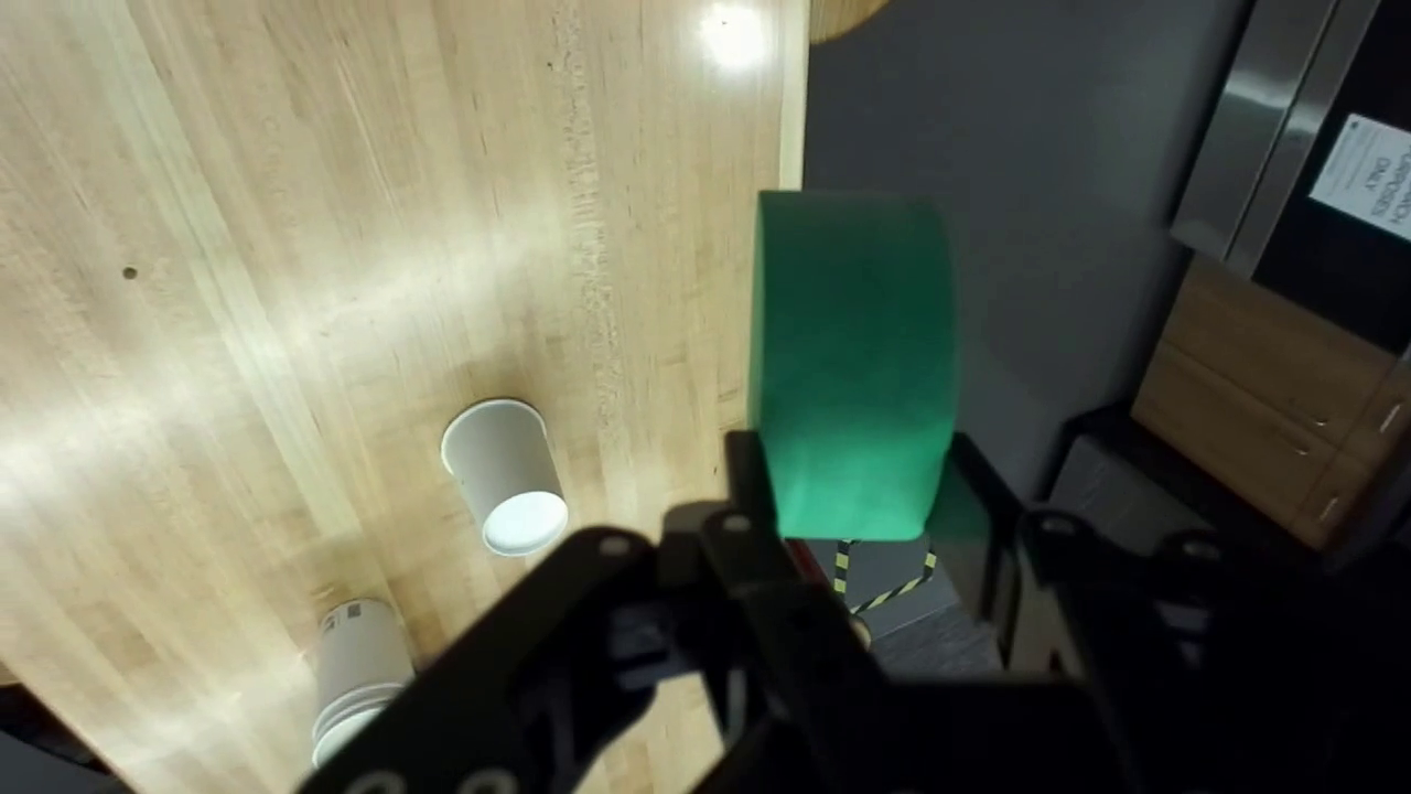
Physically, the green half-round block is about 73 mm in length.
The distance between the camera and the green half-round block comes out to 153 mm.
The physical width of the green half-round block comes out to 39 mm.
